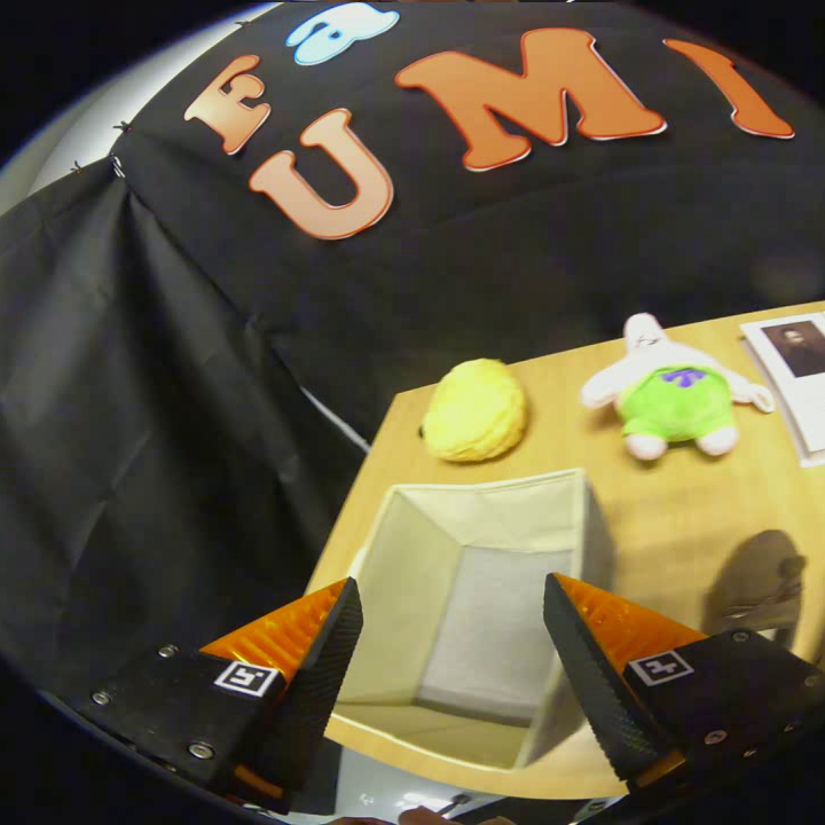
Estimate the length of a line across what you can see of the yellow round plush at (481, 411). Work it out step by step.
Physical size ~ 14.7 cm
Edge pixels: (425, 411), (527, 411)
Size in pixels = 527 - 425 = 102 px
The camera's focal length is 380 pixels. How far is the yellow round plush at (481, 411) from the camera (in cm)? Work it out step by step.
Depth = focal length * physical size / size in pixels = 380 * 14.7 / 102 = 54.8 cm
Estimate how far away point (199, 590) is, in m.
0.656
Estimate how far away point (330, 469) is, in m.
1.025
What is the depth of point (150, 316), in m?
0.710
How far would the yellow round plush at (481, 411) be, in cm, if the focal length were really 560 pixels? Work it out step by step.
Depth = focal length * physical size / size in pixels = 560 * 14.7 / 102 = 80.7 cm
